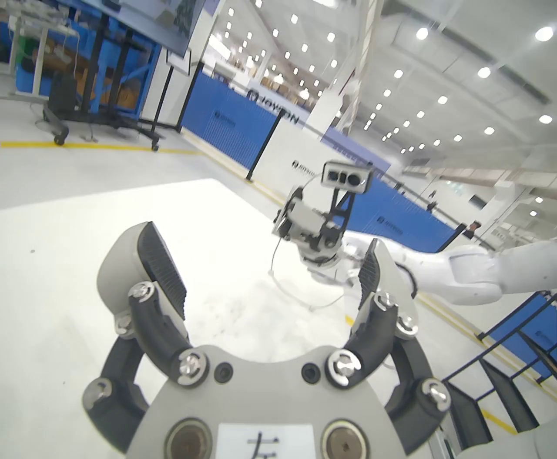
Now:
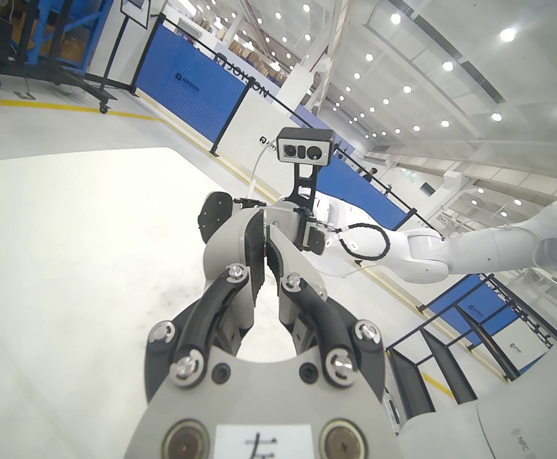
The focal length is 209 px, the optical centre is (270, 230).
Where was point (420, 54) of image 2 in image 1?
[452, 64]
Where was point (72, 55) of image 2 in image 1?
[127, 103]
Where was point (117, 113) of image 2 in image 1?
[166, 150]
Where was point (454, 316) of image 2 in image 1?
[518, 343]
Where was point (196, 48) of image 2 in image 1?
[230, 89]
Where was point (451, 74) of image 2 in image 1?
[488, 80]
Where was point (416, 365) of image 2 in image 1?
[475, 401]
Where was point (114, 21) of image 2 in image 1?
[161, 71]
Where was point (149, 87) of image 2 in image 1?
[192, 125]
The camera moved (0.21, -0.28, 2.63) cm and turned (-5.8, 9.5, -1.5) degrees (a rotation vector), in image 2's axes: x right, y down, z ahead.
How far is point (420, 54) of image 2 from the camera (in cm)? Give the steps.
Same point in image 1: (452, 64)
Lens distortion: too large to triangulate
Depth by eye ≈ 365.0 cm
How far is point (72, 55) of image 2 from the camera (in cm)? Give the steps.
Same point in image 1: (127, 103)
Lens distortion: too large to triangulate
Depth by eye ≈ 203.4 cm
